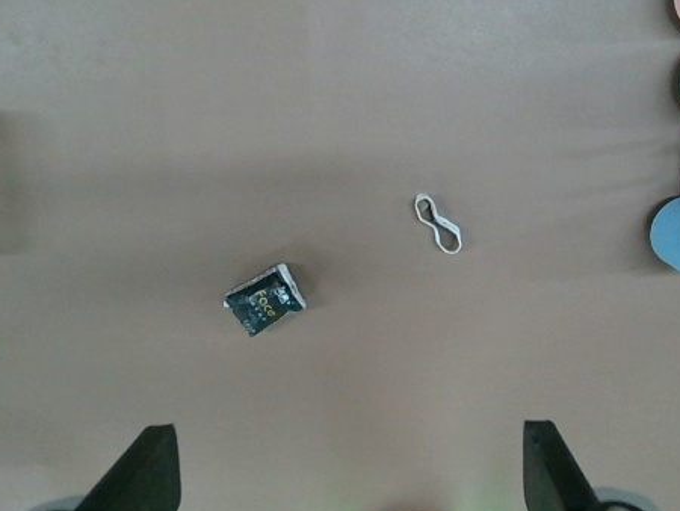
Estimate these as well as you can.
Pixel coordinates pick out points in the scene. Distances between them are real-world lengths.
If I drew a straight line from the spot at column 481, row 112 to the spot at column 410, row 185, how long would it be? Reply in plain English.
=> The Euclidean distance from the spot at column 481, row 112 to the spot at column 410, row 185 measures 0.104 m.
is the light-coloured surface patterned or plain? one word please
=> plain
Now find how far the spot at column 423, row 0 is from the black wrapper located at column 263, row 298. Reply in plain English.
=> From the black wrapper located at column 263, row 298 to the spot at column 423, row 0 it is 0.346 m.
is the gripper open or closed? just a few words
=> it's wide open
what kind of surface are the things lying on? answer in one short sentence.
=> they're on a plain, smooth greyish-beige surface.
